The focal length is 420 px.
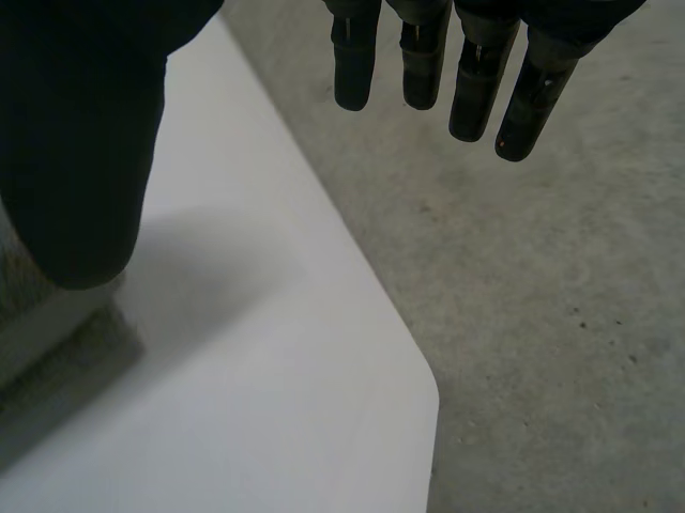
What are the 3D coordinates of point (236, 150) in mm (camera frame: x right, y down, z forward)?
(-108, -108, 442)

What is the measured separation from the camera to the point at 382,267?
599 millimetres

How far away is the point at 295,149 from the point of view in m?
0.565

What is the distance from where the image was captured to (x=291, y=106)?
1.883 ft

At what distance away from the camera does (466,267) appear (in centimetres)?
55.7

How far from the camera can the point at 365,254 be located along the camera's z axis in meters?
0.600

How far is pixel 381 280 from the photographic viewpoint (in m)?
0.604

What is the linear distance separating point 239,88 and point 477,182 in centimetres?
31.3

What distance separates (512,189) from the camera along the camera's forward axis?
0.507 m

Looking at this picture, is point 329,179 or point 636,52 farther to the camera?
point 329,179

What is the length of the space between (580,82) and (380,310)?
347mm

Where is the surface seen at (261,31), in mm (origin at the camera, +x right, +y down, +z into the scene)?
(-102, -295, 557)

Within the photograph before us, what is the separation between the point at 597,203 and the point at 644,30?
176 millimetres

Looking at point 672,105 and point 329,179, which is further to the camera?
point 329,179

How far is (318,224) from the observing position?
523 mm

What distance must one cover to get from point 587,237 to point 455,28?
0.940ft

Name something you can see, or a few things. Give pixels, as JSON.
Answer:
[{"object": "floor", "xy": [535, 322]}]
